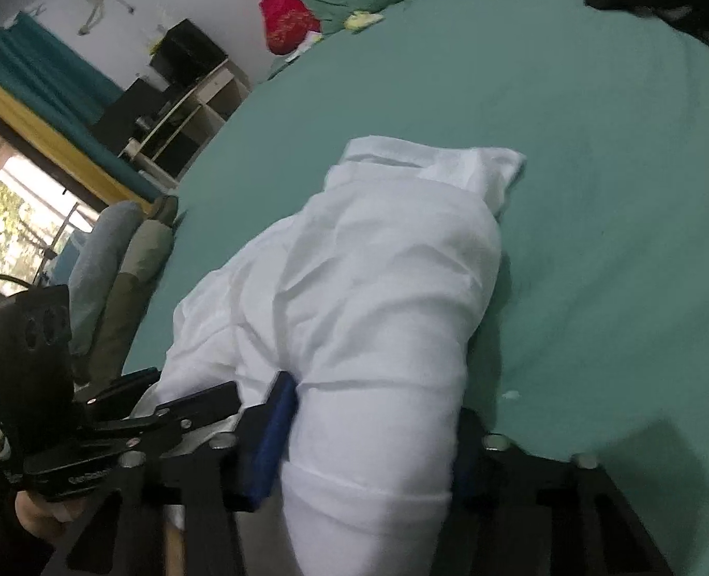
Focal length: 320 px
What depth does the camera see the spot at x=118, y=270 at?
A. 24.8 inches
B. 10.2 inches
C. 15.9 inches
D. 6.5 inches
C
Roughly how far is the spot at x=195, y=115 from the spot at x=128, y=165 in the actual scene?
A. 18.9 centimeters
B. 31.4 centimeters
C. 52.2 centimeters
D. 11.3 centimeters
C
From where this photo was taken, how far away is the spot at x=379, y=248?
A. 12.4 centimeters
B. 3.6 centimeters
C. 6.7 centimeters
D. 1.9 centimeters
A
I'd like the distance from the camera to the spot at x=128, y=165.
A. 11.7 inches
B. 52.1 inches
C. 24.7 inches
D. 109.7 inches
B
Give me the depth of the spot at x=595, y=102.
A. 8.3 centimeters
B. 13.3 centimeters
B
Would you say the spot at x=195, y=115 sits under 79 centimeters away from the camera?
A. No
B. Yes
A
